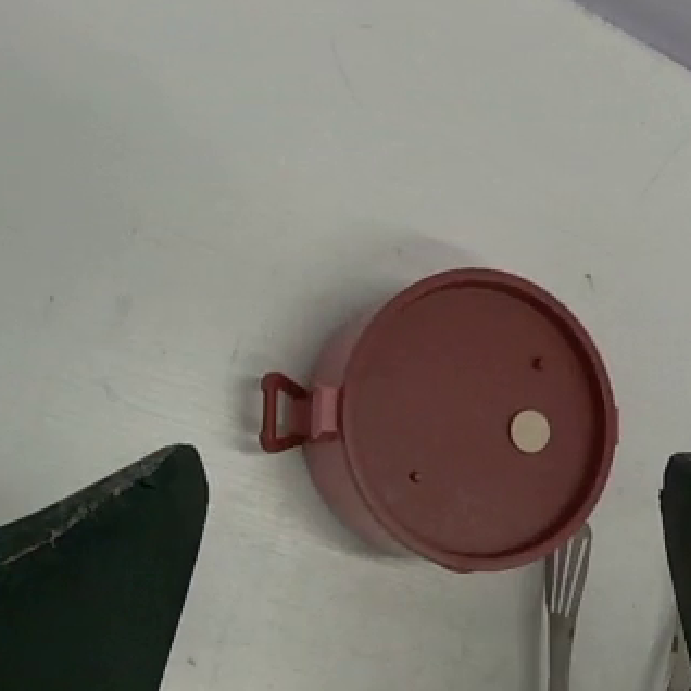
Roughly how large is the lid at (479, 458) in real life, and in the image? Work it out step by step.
True size: about 14.1 cm
Endpoints: (479, 270), (479, 568)
Size in the image = 568 - 270 = 298 px
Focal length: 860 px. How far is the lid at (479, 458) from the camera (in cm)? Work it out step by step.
Distance = focal length * true size / size in the image = 860 * 14.1 / 298 = 40.7 cm
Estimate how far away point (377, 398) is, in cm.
39.2
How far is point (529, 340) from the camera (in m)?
0.43
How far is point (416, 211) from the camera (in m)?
0.48
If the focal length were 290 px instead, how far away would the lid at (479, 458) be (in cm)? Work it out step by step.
Distance = focal length * true size / size in the image = 290 * 14.1 / 298 = 13.7 cm
